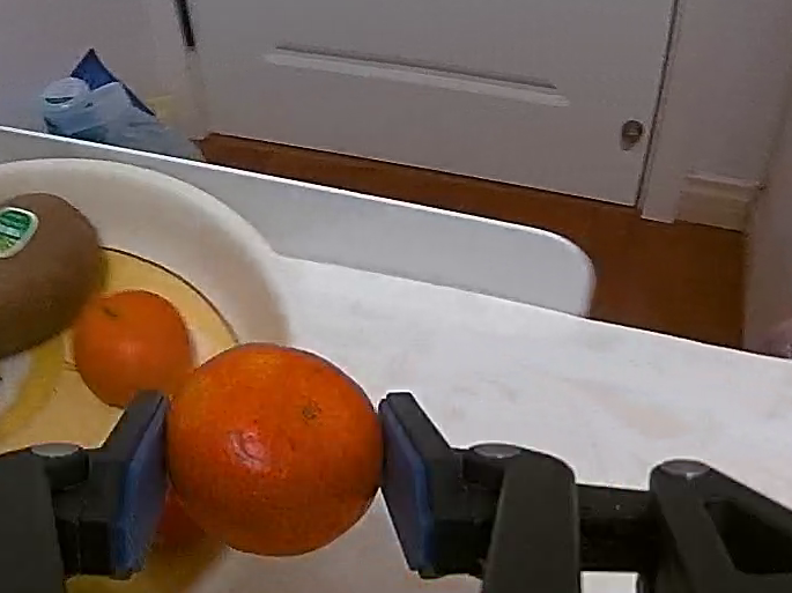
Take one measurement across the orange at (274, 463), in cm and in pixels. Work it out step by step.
Physical size ≈ 3.1 cm
Edges: (274, 346), (274, 554)
Apparent size = 554 - 346 = 208 px
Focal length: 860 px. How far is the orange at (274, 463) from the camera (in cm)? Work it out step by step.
Depth = focal length · physical size / apparent size = 860 · 3.1 / 208 = 12.8 cm
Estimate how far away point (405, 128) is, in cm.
142.0
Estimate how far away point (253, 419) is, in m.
0.119
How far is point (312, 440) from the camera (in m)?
0.119
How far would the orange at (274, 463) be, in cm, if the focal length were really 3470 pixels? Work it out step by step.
Depth = focal length · physical size / apparent size = 3470 · 3.1 / 208 = 51.7 cm
